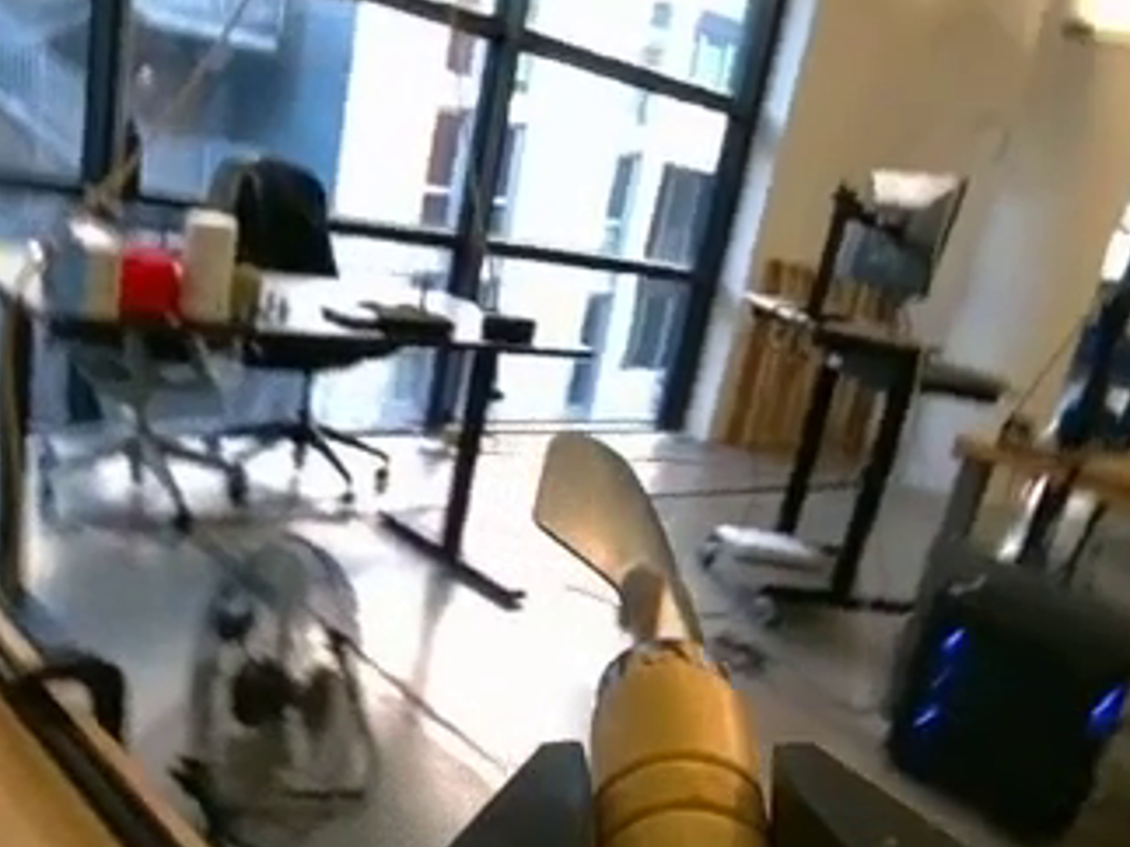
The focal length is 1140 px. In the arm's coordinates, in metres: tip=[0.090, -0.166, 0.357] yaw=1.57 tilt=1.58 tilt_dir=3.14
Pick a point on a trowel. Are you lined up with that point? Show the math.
Trowel: at (662, 750)
Spot straight below the gripper: (696, 784)
Offset right in the picture ≈ -0.005 m
Offset up in the picture ≈ -0.007 m (measured in the arm's xy plane; from this camera angle, the point appears above the landing spot)
Picture right, in the arm's axes = (cos(yaw), sin(yaw)) = (cos(1.57), sin(1.57)) = (0.001, 1.000)
Picture up, in the arm's axes = (-sin(yaw), cos(yaw)) = (-1.000, 0.001)
Move = offset right * picture right + offset up * picture up = -0.005 * (0.001, 1.000) + (-0.007) * (-1.000, 0.001) = (0.007, -0.005) m
Target = tip + move = (0.090, -0.166) + (0.007, -0.005) = (0.097, -0.171) m
Distance to move = sqrt(0.007^2 + (-0.005)^2) = 0.009 m
Lined up (within 0.02 m)? 0.009 < 0.02, so yes
